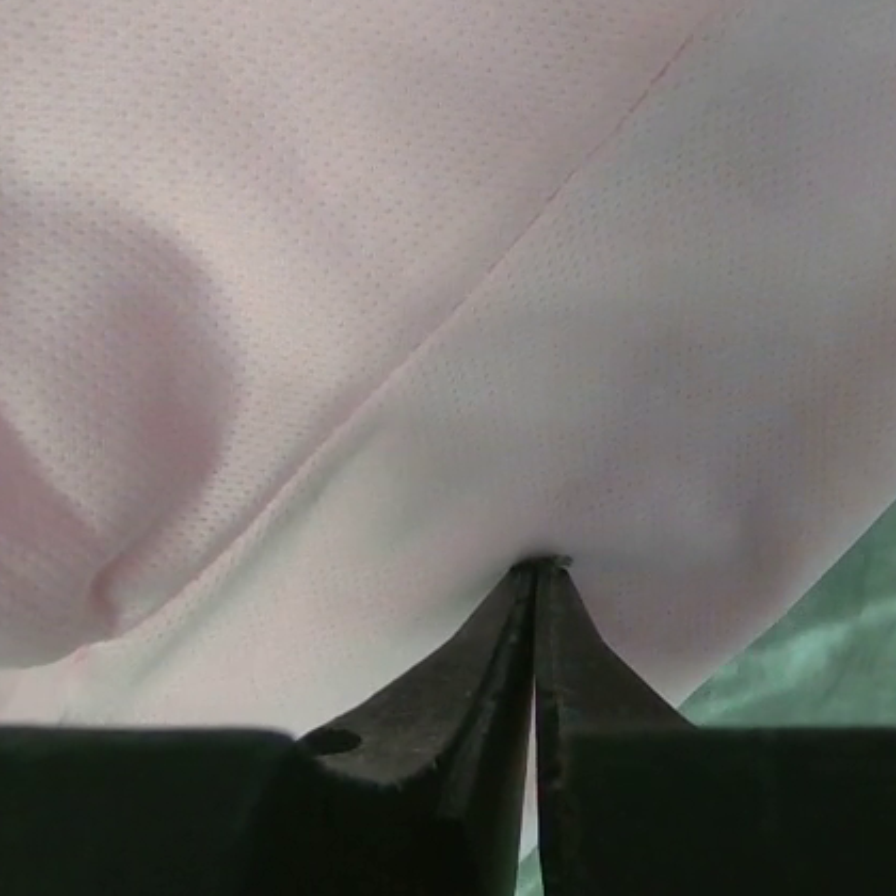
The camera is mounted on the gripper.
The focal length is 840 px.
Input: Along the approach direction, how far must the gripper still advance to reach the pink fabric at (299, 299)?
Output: Roughly 0.010m ahead of the tips.
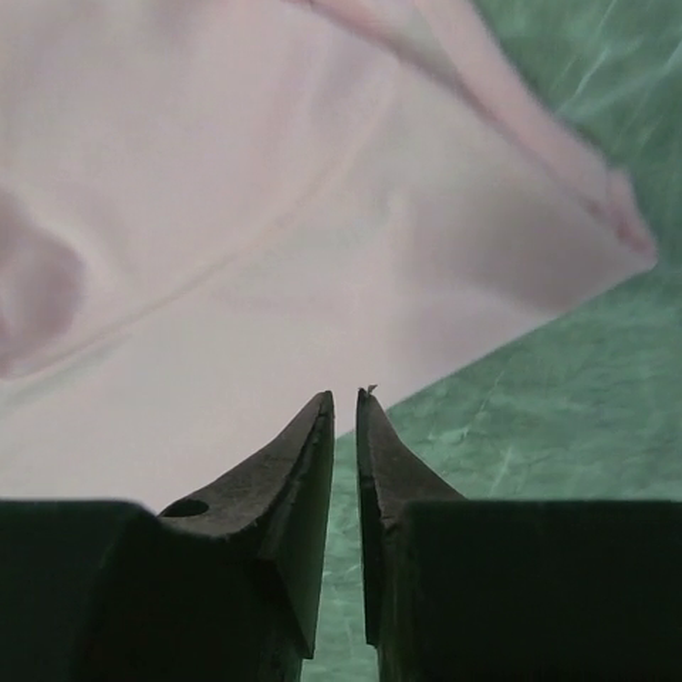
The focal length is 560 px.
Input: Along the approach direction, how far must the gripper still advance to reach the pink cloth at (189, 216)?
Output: Roughly 0.077m ahead of the tips.
